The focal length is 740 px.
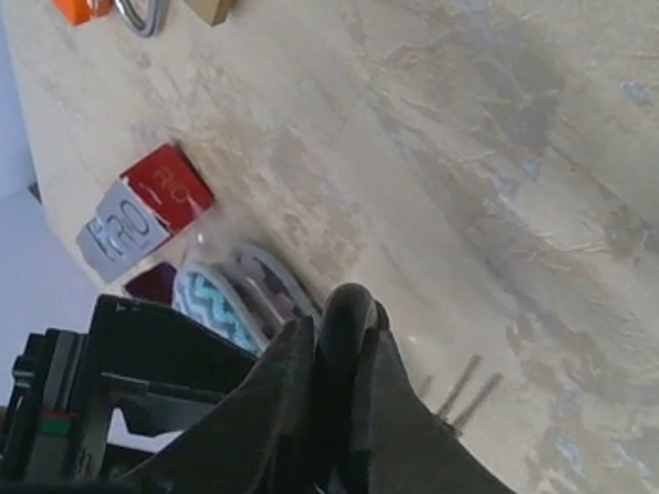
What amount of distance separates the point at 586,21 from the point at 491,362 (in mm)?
175

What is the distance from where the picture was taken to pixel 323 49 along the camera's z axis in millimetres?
314

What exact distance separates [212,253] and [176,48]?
0.16 metres

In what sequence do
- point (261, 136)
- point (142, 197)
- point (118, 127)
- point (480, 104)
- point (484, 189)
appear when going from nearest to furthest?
point (480, 104) → point (484, 189) → point (261, 136) → point (142, 197) → point (118, 127)

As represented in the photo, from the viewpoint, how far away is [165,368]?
7.24 inches

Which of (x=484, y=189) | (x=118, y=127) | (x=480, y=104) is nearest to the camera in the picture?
(x=480, y=104)

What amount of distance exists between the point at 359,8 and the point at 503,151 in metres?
0.08

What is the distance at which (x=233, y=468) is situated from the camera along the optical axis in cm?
8.1

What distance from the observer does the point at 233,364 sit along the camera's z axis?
0.613 ft

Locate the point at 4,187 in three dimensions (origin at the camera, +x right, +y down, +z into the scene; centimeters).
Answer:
(-37.1, -6.9, 86.7)

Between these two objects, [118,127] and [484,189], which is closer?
[484,189]

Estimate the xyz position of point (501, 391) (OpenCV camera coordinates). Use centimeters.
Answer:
(8.1, 6.8, 34.4)

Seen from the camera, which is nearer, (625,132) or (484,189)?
(625,132)

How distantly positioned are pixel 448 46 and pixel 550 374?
0.477 feet

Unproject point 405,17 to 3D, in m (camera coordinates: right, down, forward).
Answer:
(0.028, -0.085, 0.267)

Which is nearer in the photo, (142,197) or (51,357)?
(51,357)

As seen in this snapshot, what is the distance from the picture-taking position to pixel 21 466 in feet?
0.58

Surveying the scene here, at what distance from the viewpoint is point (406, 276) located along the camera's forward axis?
1.162 ft

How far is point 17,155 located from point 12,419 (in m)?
0.73

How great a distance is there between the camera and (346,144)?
33.8cm

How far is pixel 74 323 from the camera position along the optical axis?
0.82m

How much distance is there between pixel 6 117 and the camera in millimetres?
783

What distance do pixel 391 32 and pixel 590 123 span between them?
0.287 ft
